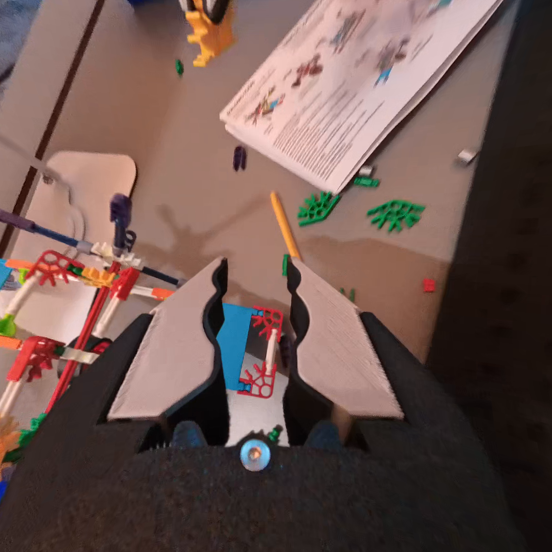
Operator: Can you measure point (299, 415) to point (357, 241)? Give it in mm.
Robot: It comes to 156 millimetres.
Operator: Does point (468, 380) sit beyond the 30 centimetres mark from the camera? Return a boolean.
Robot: False
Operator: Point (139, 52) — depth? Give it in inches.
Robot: It's about 13.3 inches away.
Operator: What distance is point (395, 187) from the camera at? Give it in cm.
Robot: Point (395, 187) sits about 20.7 centimetres away.
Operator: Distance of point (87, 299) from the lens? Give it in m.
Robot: It's 0.269 metres away.
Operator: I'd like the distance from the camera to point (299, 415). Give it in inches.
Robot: It's roughly 3.0 inches from the lens.
